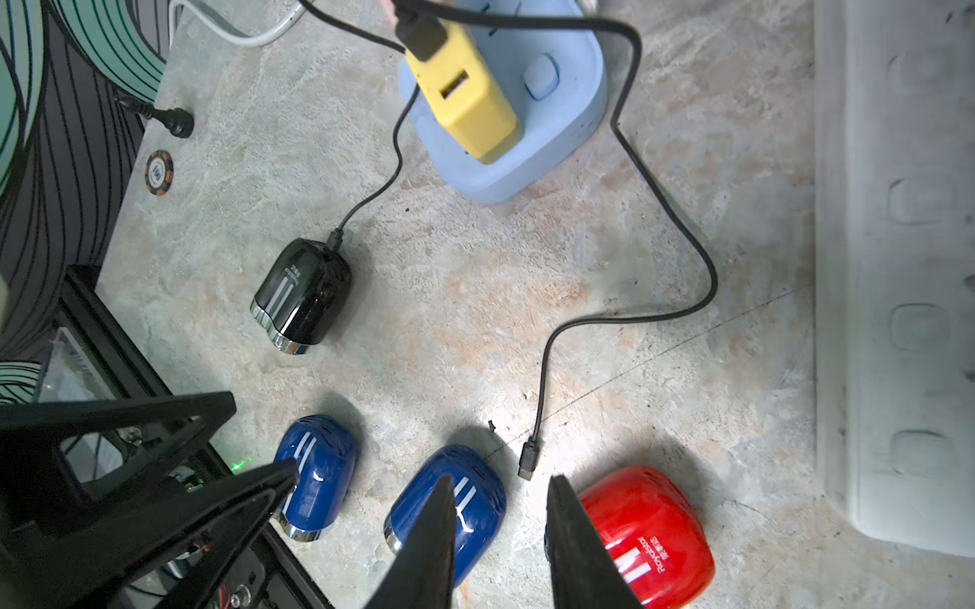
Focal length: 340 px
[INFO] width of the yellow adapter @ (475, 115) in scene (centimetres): 3
